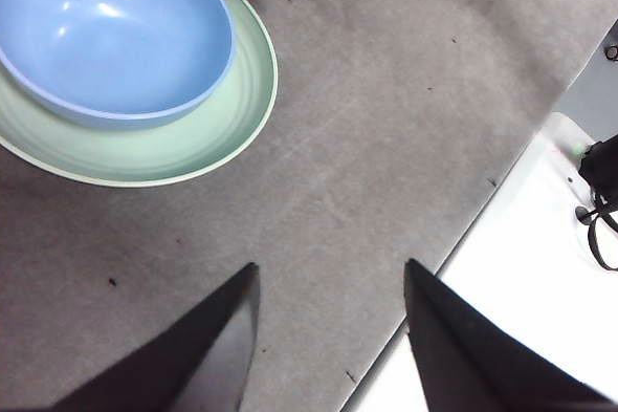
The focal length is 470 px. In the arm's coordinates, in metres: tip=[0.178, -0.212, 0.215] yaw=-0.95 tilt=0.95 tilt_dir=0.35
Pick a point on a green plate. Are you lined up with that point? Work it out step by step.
Green plate: pixel (175, 152)
Spot straight below the gripper: (218, 375)
Gap right in the image ~ -0.047 m
Gap up in the image ~ 0.131 m
Image right, in the arm's axes = (cos(yaw), sin(yaw)) = (cos(-0.95), sin(-0.95)) = (0.582, -0.813)
Image up, in the arm's axes = (-sin(yaw), cos(yaw)) = (0.813, 0.582)
Move = gap right * image right + gap up * image up = -0.047 * (0.582, -0.813) + 0.131 * (0.813, 0.582) = (0.079, 0.114) m
New position = tip + move = (0.178, -0.212) + (0.079, 0.114) = (0.257, -0.098) m
Length of the move = sqrt(0.079**2 + 0.114**2) = 0.139 m
Lined up (within 0.02 m)? 0.139 >= 0.02, so no
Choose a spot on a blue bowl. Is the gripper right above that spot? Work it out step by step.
Blue bowl: pixel (112, 31)
Spot straight below the gripper: (218, 375)
Gap right in the image ~ -0.104 m
Gap up in the image ~ 0.214 m
Image right, in the arm's axes = (cos(yaw), sin(yaw)) = (cos(-0.95), sin(-0.95)) = (0.582, -0.813)
Image up, in the arm's axes = (-sin(yaw), cos(yaw)) = (0.813, 0.582)
Move = gap right * image right + gap up * image up = -0.104 * (0.582, -0.813) + 0.214 * (0.813, 0.582) = (0.113, 0.209) m
New position = tip + move = (0.178, -0.212) + (0.113, 0.209) = (0.291, -0.003) m
Length of the move = sqrt(0.113**2 + 0.209**2) = 0.238 m
Lined up (within 0.02 m)? 0.238 >= 0.02, so no
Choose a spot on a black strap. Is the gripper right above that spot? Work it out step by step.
Black strap: pixel (603, 210)
Spot straight below the gripper: (218, 375)
Gap right in the image ~ 0.348 m
Gap up in the image ~ 0.158 m
Image right, in the arm's axes = (cos(yaw), sin(yaw)) = (cos(-0.95), sin(-0.95)) = (0.582, -0.813)
Image up, in the arm's axes = (-sin(yaw), cos(yaw)) = (0.813, 0.582)
Move = gap right * image right + gap up * image up = 0.348 * (0.582, -0.813) + 0.158 * (0.813, 0.582) = (0.331, -0.191) m
New position = tip + move = (0.178, -0.212) + (0.331, -0.191) = (0.509, -0.403) m
Length of the move = sqrt(0.331**2 + (-0.191)**2) = 0.382 m
Lined up (within 0.02 m)? 0.382 >= 0.02, so no
